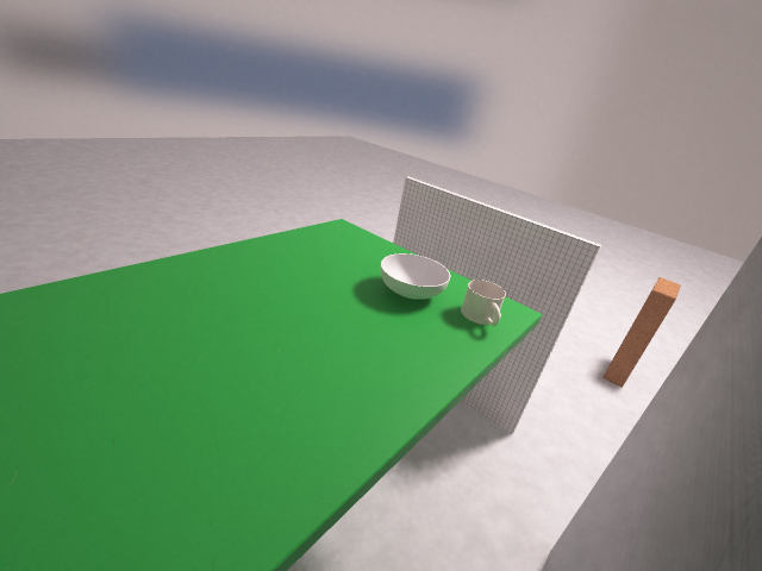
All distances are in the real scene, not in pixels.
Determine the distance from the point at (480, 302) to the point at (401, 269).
about 8.6 in

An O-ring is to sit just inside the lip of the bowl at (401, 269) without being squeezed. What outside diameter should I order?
about 6.0 in

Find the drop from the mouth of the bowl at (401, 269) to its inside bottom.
about 2.2 in

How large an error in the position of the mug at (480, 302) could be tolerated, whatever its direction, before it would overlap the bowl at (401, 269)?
about 1.6 in

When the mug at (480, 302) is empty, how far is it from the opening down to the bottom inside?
about 2.4 in

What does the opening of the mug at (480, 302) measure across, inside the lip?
about 3.1 in

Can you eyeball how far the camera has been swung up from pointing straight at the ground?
about 61°

